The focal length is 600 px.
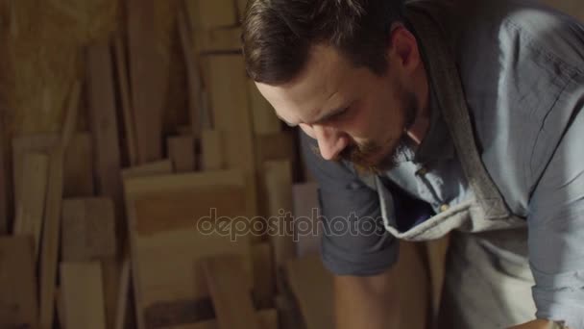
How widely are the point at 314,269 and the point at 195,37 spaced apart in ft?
2.07

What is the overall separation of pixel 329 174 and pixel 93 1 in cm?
77

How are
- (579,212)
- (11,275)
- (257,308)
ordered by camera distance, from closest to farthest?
1. (579,212)
2. (11,275)
3. (257,308)

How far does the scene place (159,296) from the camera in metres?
1.39

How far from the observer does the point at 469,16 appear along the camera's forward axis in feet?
2.47

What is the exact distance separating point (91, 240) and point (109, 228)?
5cm

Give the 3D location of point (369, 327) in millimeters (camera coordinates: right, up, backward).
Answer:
(135, -285, -1041)

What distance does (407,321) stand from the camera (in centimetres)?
148

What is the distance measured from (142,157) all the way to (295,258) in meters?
0.45

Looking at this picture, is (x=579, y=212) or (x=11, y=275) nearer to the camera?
(x=579, y=212)

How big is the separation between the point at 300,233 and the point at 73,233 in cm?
54

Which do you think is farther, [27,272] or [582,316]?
[27,272]

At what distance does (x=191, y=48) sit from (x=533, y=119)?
0.93 m

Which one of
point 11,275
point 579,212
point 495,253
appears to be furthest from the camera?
point 11,275

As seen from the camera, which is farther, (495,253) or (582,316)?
(495,253)

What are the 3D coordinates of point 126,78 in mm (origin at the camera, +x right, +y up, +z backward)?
(-390, 203, -1403)

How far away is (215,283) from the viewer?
1.38 metres

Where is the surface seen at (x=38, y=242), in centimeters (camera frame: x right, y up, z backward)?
(-57, -18, -135)

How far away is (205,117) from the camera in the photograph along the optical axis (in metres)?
1.44

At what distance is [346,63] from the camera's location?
0.67m

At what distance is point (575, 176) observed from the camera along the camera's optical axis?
25.7 inches

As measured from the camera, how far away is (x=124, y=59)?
140 centimetres

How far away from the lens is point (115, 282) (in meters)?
1.43
